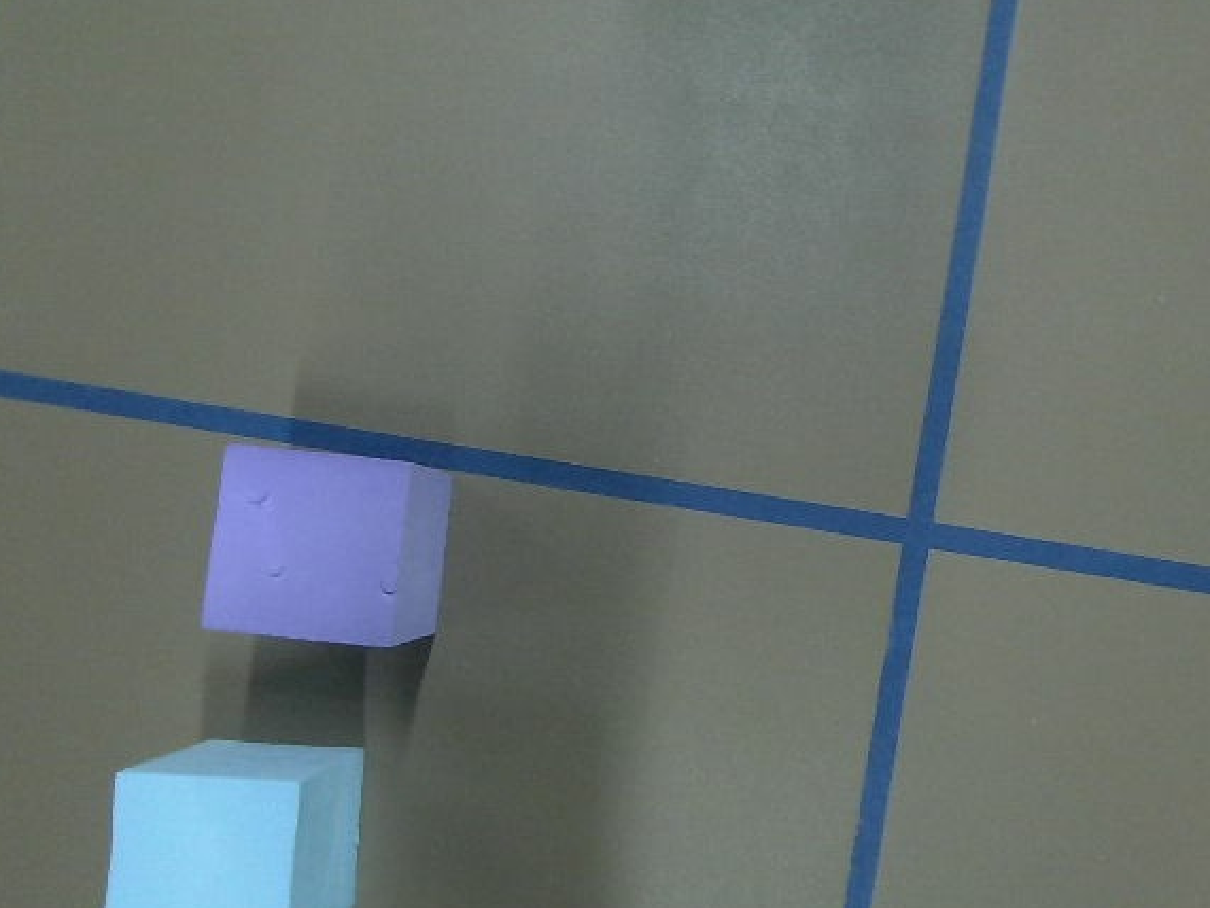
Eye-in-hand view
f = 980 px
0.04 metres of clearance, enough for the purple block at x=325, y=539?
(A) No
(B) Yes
(A)
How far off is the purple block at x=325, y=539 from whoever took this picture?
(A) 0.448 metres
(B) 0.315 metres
(B)
